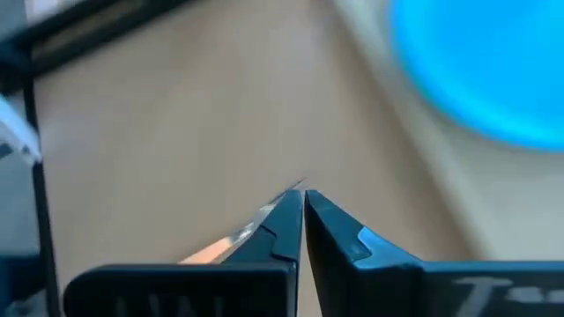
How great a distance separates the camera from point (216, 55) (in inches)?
12.89

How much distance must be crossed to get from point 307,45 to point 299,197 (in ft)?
0.82

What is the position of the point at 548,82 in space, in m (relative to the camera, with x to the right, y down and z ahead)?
(0.232, -0.067, 0.245)

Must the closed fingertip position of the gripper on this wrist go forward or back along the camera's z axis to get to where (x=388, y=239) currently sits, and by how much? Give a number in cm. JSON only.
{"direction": "forward", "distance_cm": 14.4}

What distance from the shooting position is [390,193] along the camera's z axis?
0.26 meters

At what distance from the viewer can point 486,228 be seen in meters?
0.24

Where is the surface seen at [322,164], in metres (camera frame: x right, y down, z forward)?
(0.041, 0.005, 0.277)

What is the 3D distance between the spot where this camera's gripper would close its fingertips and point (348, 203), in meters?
0.17

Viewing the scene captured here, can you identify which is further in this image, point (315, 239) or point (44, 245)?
point (44, 245)

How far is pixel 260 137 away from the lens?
294mm

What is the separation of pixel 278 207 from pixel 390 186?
0.20m

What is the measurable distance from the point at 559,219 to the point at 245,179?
0.27m

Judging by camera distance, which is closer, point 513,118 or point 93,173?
point 513,118

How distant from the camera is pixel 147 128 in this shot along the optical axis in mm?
323

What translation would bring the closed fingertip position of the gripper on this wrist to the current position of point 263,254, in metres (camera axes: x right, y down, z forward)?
(-0.014, 0.002, -0.048)

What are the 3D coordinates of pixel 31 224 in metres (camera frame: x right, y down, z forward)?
(-0.284, 0.074, 0.325)

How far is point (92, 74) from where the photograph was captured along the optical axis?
35.8 cm

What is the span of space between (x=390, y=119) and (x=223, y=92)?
17.5 cm

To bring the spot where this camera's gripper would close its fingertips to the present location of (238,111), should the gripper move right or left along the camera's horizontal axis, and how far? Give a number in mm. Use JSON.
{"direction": "left", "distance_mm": 54}

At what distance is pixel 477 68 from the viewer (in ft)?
0.85

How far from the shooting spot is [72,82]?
1.183 ft

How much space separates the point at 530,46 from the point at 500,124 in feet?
0.31

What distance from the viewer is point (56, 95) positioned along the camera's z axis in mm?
361

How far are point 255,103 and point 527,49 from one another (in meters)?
0.26

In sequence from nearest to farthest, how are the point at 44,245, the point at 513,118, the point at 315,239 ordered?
the point at 315,239 < the point at 513,118 < the point at 44,245

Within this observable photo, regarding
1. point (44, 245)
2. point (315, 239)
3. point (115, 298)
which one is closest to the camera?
point (115, 298)
